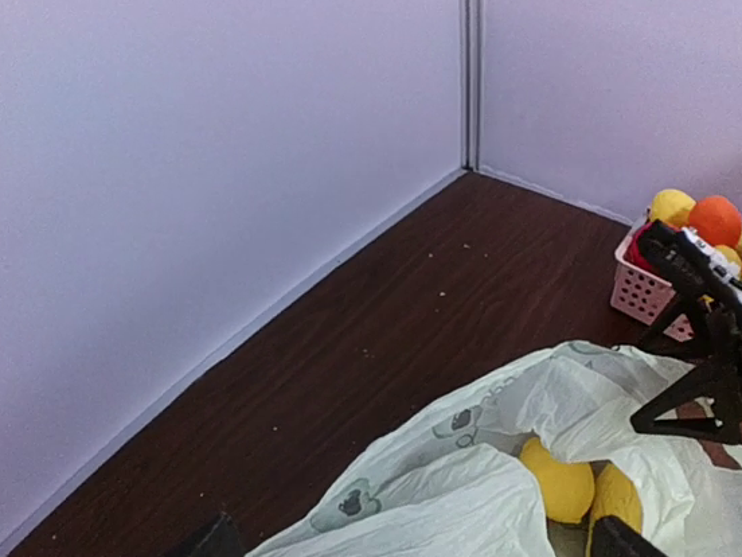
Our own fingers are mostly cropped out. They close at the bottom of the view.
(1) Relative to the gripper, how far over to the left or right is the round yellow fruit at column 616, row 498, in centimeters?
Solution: 15.6cm to the right, more or less.
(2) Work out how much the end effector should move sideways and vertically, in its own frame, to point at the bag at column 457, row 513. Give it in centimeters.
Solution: Go 2.7cm to the right and 13.5cm down.
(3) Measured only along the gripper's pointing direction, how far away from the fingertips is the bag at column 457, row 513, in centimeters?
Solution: I'd say 12.4cm.
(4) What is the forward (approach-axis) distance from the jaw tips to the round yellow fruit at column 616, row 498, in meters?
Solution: The round yellow fruit at column 616, row 498: 0.156m.
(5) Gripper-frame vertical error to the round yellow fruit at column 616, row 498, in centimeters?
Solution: It's 17.0cm down.
